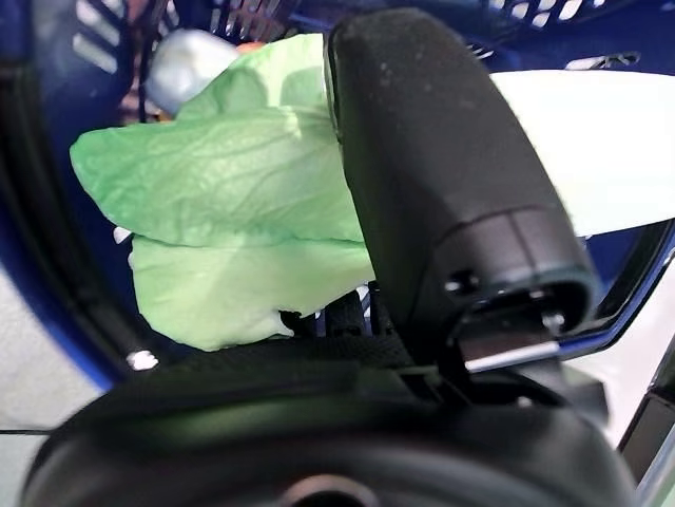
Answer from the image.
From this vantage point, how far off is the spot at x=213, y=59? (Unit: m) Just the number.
0.208
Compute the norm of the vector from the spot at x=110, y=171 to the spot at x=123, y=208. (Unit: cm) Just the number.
1.5
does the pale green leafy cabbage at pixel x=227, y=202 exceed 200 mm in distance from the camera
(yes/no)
no
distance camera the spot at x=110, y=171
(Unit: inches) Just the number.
4.9
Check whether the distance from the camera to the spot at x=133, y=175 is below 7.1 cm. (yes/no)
no
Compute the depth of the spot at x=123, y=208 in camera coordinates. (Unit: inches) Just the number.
5.0
